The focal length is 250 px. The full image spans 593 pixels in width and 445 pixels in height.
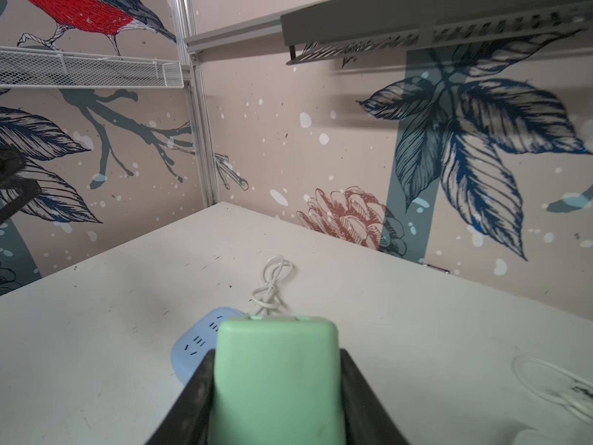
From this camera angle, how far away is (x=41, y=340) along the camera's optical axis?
33.3cm

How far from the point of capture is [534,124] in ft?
1.266

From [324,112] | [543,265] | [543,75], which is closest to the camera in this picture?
[543,75]

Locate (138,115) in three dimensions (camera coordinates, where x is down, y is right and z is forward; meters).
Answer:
(-0.256, -0.404, 0.603)

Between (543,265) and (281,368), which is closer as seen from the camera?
(281,368)

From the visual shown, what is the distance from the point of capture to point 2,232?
1.468 feet

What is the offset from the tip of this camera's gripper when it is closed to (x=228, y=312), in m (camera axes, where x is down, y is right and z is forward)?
(0.069, -0.088, 0.252)

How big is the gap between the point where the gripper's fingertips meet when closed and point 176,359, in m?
0.254

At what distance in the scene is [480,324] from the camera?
0.380 m

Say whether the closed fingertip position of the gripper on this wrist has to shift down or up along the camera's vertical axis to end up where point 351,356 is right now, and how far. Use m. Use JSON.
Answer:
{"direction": "down", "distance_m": 0.112}

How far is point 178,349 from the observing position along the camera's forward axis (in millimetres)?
296

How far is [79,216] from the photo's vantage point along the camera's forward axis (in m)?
0.545

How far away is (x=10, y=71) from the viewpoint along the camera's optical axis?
39.0 cm

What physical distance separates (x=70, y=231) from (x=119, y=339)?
362 mm

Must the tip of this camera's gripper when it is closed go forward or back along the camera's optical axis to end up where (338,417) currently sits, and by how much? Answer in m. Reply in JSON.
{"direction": "back", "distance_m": 0.019}

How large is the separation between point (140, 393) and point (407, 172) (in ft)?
1.731

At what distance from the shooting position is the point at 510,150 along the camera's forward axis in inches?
16.10

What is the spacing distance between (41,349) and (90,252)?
31.4 cm

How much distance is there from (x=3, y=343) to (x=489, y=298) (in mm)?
735

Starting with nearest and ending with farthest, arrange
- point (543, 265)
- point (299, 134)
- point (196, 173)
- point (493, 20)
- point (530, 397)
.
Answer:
point (493, 20)
point (530, 397)
point (543, 265)
point (299, 134)
point (196, 173)

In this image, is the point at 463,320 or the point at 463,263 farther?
the point at 463,263

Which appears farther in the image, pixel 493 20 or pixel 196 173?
pixel 196 173

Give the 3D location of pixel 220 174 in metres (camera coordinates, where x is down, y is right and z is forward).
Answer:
(-0.145, -0.248, 0.792)

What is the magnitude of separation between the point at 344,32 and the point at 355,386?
369mm

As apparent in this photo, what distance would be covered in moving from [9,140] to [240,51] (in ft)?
1.662

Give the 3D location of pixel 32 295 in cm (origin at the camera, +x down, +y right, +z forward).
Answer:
(12.3, -47.4, 41.1)

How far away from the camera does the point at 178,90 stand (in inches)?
26.44
